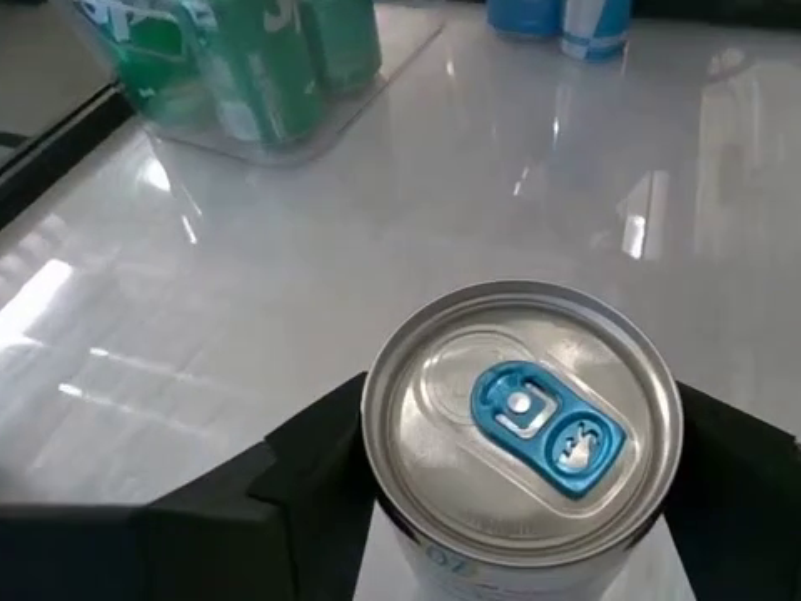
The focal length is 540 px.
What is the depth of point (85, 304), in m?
0.279
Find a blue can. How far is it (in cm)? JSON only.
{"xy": [533, 25], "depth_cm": 41.0}
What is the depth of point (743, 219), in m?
0.296
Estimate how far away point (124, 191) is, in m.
0.334
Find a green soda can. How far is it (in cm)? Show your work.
Pixel: (247, 39)
Edges: (206, 79), (307, 51)
Apparent size = √((307 - 206)² + (79 - 51)²) = 105 px
Actual size ≈ 6.0 cm
Distance from the camera = focal length × actual size / apparent size = 540 × 6.0 / 105 = 30.9 cm
